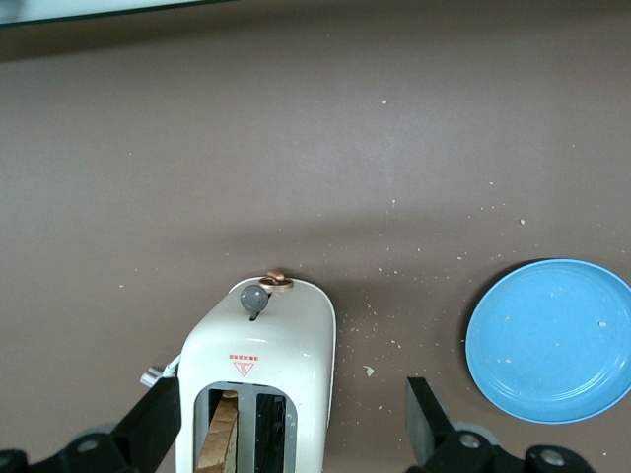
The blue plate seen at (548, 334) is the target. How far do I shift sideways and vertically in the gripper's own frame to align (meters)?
Right: 0.282 m and down: 0.073 m
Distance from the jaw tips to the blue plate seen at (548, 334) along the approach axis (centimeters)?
About 27.9 cm
